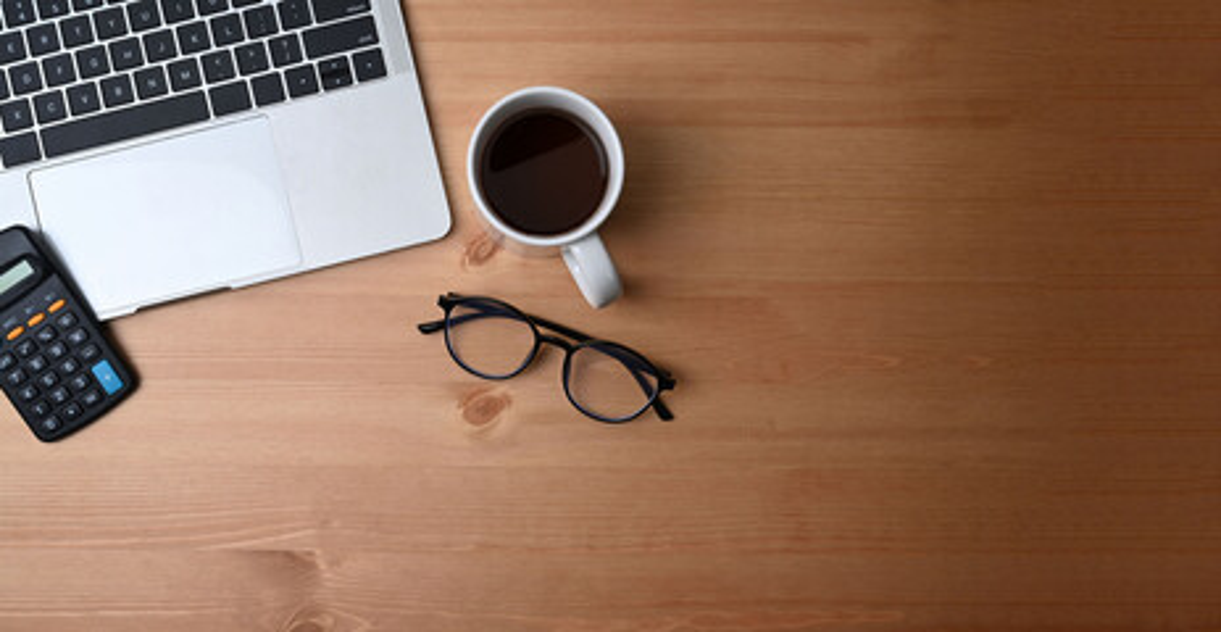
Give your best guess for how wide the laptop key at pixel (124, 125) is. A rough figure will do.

92 mm

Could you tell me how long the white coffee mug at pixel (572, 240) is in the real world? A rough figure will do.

116 mm

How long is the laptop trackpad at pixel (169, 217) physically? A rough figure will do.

133 mm

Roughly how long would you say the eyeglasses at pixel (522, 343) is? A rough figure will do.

152 mm

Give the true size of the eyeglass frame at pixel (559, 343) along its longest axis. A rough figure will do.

146 mm

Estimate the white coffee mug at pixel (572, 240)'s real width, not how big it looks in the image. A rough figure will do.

74 mm

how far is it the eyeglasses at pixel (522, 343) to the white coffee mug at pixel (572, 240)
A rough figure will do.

99 mm

